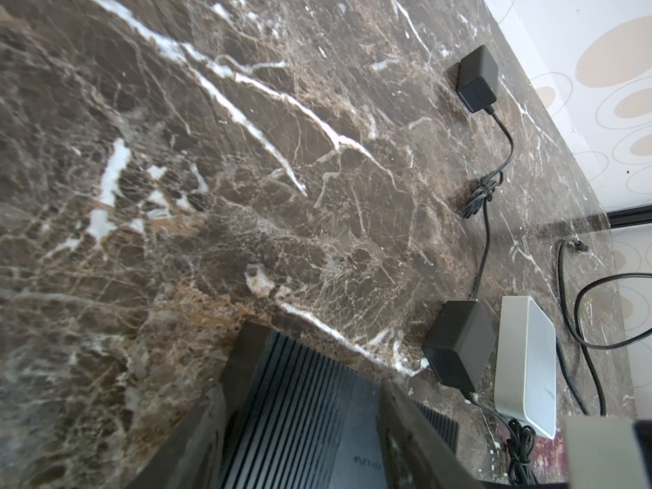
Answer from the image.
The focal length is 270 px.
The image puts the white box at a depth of 237 millimeters.
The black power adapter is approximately 45 millimeters in width.
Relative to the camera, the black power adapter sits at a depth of 181 millimeters.
